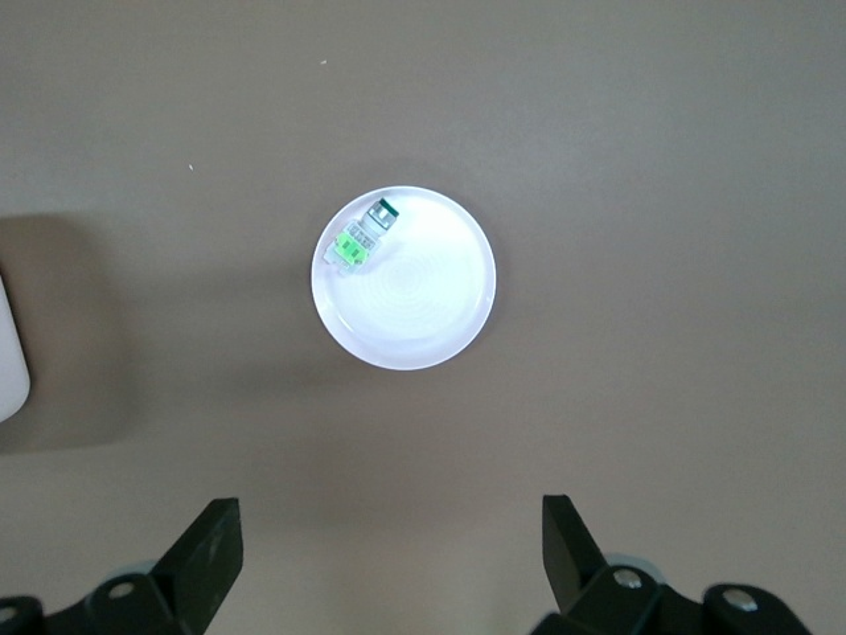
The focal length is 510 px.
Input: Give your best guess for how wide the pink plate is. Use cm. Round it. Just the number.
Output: 19
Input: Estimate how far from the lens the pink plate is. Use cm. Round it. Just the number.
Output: 52
